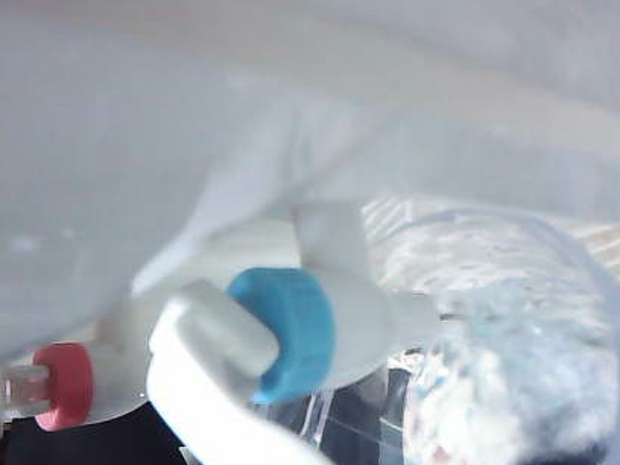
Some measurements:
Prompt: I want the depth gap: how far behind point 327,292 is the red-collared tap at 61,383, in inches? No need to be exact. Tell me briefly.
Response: The gap is 3 in.

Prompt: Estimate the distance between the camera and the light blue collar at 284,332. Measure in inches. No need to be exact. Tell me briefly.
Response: 5 in, roughly.

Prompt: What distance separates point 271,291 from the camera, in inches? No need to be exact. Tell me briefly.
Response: 5 in, roughly.

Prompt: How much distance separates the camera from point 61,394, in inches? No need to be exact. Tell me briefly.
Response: That's 8 in.

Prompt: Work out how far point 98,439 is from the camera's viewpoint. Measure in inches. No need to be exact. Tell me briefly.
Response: Looks like 40 in.

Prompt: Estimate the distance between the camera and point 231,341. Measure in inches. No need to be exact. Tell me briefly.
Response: It's 4 in away.

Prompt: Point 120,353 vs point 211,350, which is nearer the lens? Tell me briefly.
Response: Point 211,350, by the look of it.

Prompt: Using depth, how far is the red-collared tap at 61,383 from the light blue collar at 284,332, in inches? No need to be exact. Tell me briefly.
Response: About 4 in, straight-line.

